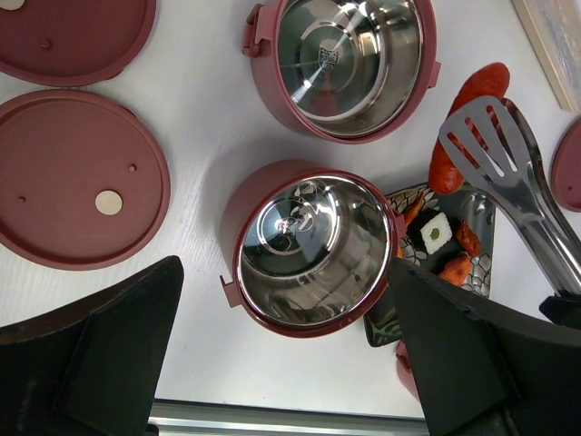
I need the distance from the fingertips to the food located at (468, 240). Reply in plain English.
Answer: Straight-line range from the fingertips to the food located at (468, 240): 14.0 inches.
